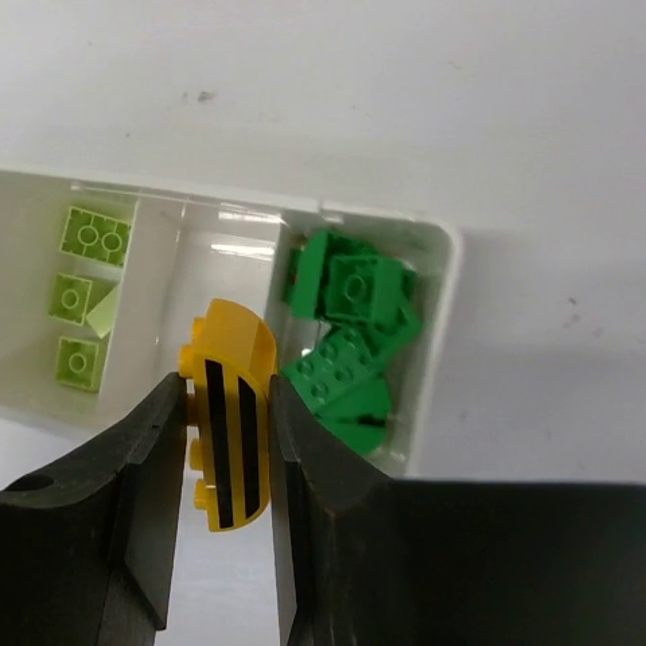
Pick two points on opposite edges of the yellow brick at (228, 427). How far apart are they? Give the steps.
Real span ≈ 6.5 cm
Edge pixels: (228, 300), (228, 530)
Span in the image = 530 - 300 = 230 px
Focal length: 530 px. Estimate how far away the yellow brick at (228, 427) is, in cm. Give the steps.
Distance = focal length · real span / span in the image = 530 · 6.5 / 230 = 15.0 cm
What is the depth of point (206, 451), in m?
0.141
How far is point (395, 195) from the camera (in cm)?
33.0
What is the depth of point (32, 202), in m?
0.337
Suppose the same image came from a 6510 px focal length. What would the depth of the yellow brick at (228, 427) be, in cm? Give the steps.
Distance = focal length · real span / span in the image = 6510 · 6.5 / 230 = 184.0 cm
